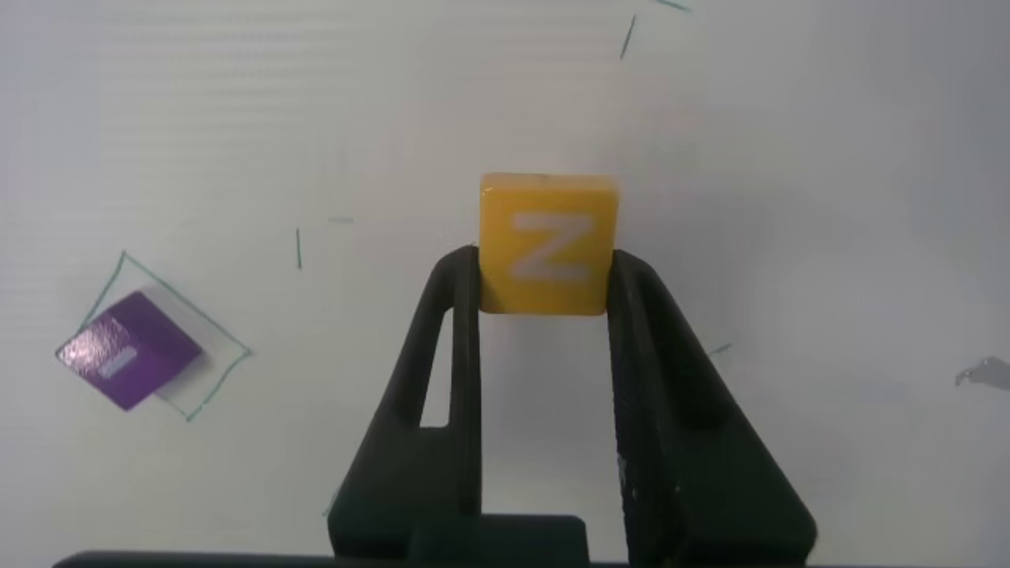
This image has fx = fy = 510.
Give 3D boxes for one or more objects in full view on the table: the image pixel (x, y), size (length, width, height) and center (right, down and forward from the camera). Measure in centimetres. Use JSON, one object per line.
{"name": "purple cube", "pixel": [131, 349], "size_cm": [3.2, 2.9, 1.5], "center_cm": [-12.6, 2.2, 17.3]}

